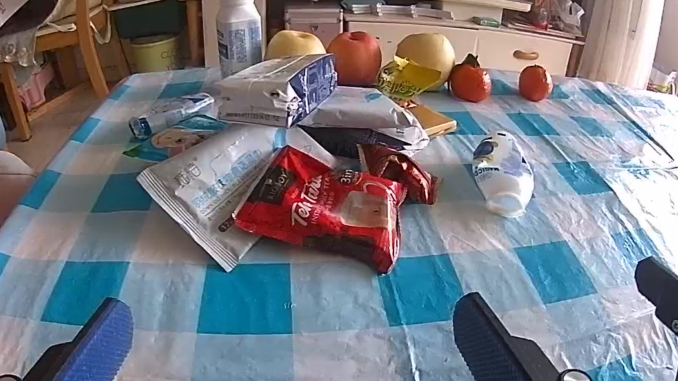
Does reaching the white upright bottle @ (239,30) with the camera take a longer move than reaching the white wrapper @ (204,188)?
yes
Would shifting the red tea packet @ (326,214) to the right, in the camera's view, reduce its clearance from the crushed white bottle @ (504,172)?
yes
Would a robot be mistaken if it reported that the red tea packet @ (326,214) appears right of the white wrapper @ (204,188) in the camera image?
no
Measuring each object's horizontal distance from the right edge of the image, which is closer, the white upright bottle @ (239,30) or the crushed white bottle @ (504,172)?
the crushed white bottle
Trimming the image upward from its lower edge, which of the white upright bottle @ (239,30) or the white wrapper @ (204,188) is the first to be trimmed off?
the white wrapper
